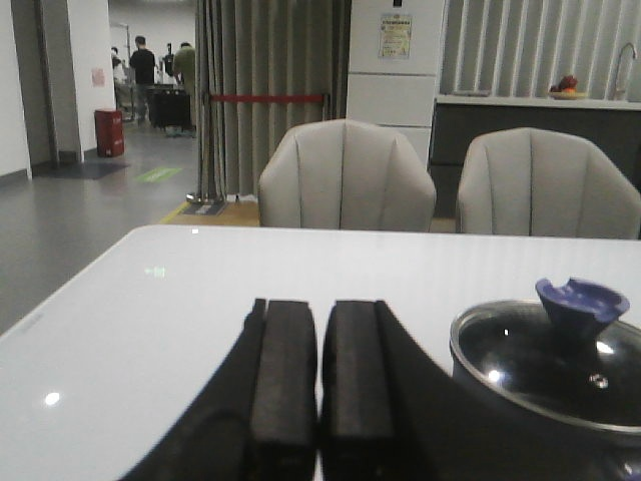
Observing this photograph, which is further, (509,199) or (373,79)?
(373,79)

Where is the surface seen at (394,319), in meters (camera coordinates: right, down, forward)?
(0.015, 0.021, 0.103)

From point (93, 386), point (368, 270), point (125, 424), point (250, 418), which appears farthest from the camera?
point (368, 270)

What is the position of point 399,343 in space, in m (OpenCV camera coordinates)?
(0.015, 0.024, 0.093)

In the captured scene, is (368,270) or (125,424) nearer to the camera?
(125,424)

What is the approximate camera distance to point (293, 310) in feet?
0.352

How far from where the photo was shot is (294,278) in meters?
0.710

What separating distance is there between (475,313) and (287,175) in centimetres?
93.1

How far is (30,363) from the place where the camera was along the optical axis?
18.99 inches

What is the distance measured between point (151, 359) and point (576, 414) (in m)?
0.381

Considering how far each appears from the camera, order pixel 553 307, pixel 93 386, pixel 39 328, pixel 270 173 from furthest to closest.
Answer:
pixel 270 173 → pixel 39 328 → pixel 93 386 → pixel 553 307

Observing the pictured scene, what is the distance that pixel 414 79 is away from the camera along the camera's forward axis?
2.980m

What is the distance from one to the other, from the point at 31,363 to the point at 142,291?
0.580 ft

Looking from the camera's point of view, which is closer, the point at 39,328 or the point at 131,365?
the point at 131,365

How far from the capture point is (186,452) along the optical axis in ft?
0.211

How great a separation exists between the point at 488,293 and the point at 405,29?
2544 millimetres

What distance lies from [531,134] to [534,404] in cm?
120.9

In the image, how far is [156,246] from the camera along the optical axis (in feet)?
2.636

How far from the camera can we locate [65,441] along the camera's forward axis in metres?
0.385

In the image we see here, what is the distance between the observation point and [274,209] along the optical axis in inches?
50.38

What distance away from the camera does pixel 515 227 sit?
1.351m

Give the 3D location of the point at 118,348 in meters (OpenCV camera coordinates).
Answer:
(-0.211, 0.135, 0.514)

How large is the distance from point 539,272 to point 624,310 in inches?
17.89
